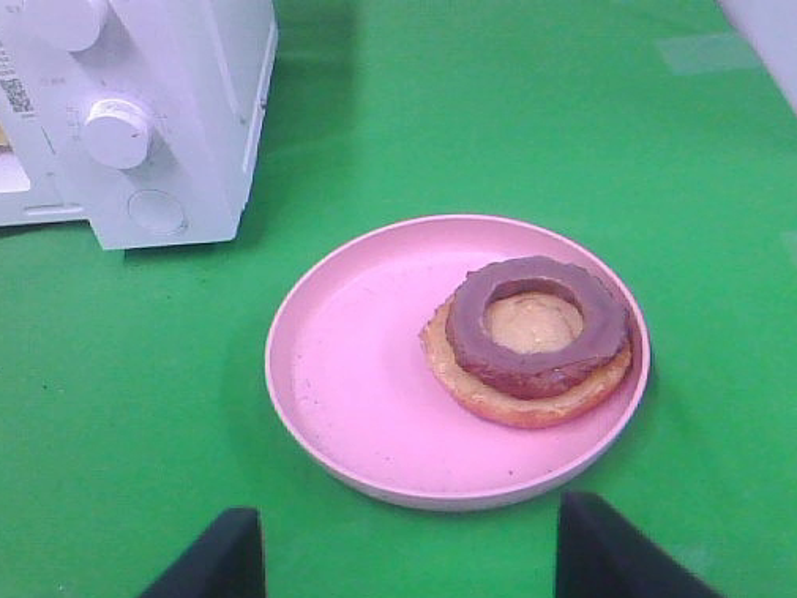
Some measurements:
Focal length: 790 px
Please work out how wide the pink plate at (357, 395) is. Answer in a sentence.

I'd say 21 centimeters.

Estimate the camera's range to the microwave at (127, 103). Answer in a sentence.

The camera is 44 centimeters from the microwave at (127, 103).

What is the distance between the camera and the pink plate at (357, 395)? Tell me briefly.

About 45 centimeters.

